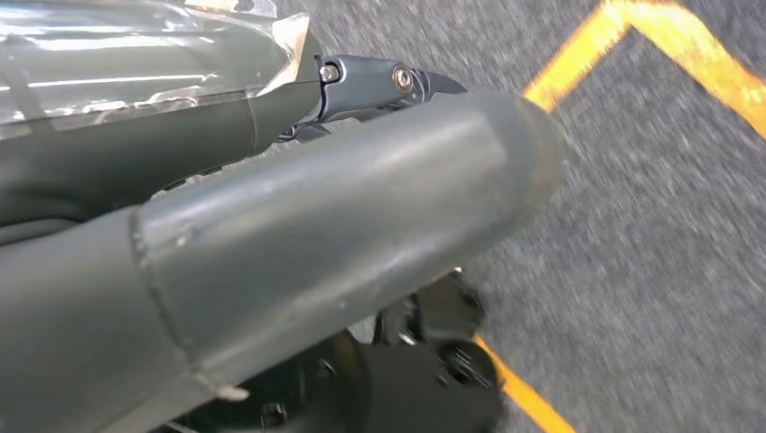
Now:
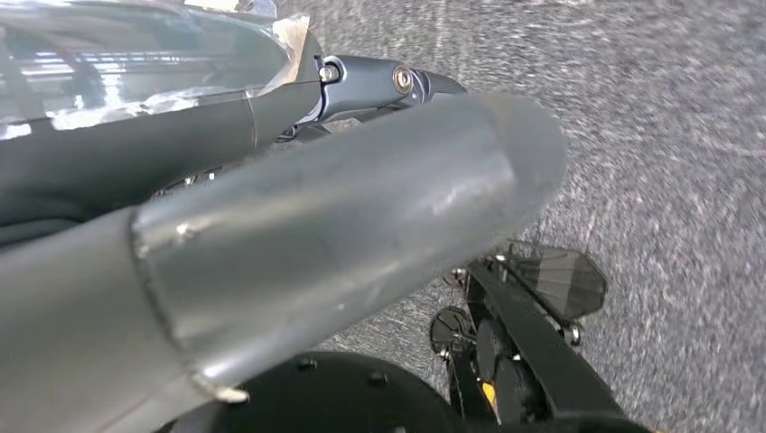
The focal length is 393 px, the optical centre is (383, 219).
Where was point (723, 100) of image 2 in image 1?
[640, 103]
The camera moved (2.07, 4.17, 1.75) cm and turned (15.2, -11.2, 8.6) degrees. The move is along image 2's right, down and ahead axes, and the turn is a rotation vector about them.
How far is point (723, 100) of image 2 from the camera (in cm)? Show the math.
Same point in image 1: (640, 103)
Lens distortion: small
Corrected for the turn = (640, 103) rotated by (-15.2, 11.2, -8.6) degrees = (731, 155)
Parallax in y = 155 − 100 = 55 px
Pixels from centre = 155 − 219 = -64 px
Depth = (focal length × move down − pixels from centre × move ahead) ÷ parallax = (393 × 4.17 − (-64) × 1.75) ÷ 55 = (1638.81 − (-112)) ÷ 55 = 1750.81 ÷ 55 = 31.8 cm
